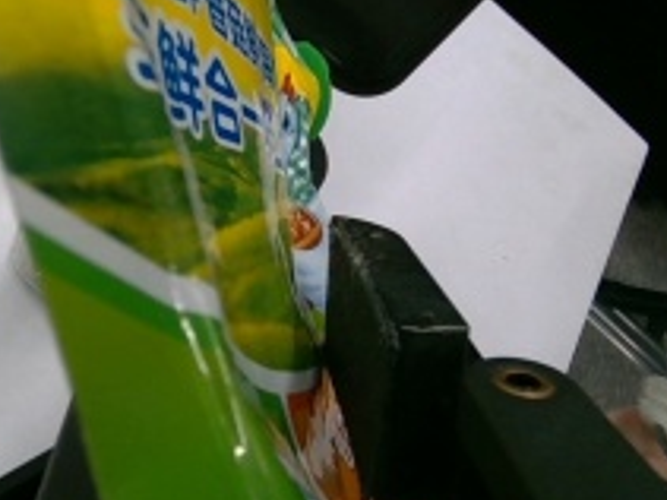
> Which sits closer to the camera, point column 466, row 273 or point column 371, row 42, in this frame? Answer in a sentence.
Between point column 466, row 273 and point column 371, row 42, the one more in the foreground is point column 371, row 42.
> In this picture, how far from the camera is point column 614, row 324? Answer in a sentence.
The z-distance from the camera to point column 614, row 324 is 1477 mm.
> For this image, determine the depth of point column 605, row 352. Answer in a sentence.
The distance between the lens and point column 605, row 352 is 1437 mm.
